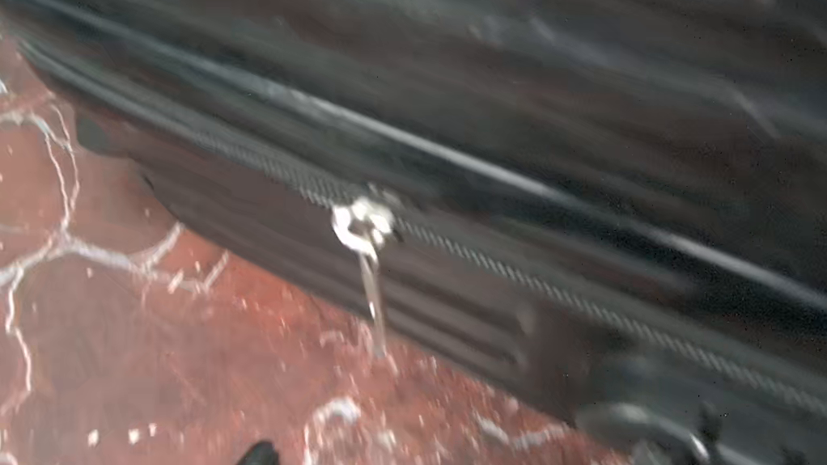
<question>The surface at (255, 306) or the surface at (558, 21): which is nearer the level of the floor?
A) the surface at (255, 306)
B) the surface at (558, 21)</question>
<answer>A</answer>
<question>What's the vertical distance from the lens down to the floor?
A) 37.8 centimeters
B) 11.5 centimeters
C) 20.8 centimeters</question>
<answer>C</answer>
